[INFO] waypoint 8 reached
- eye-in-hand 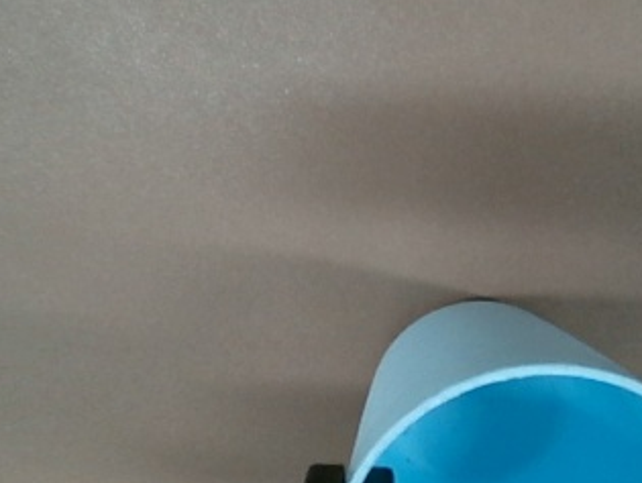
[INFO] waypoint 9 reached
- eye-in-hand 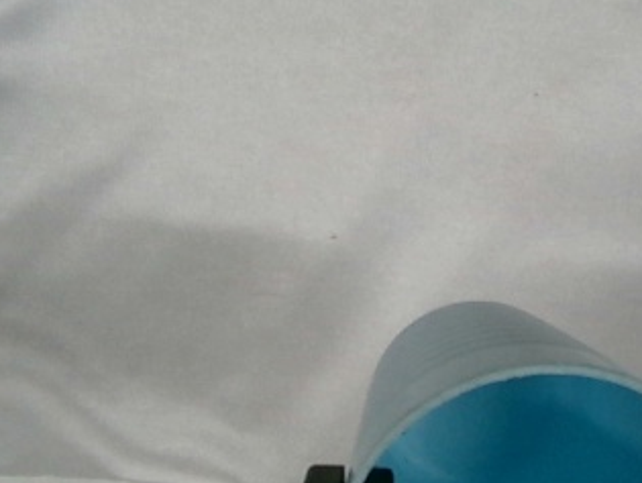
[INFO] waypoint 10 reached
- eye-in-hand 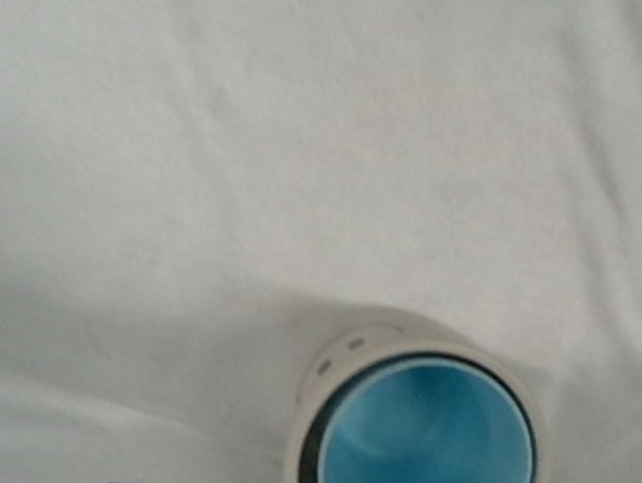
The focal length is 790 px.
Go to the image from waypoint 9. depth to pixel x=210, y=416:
355 mm
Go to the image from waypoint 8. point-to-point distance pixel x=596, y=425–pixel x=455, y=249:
58 mm
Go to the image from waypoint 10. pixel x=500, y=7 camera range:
343 mm
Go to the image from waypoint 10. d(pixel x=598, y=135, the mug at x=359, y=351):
155 mm
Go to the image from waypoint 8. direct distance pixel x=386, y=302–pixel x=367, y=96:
55 mm
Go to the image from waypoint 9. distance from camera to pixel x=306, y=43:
320 mm
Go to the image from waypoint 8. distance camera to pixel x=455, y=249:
208 mm
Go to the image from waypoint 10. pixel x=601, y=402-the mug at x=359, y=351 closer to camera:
the mug at x=359, y=351
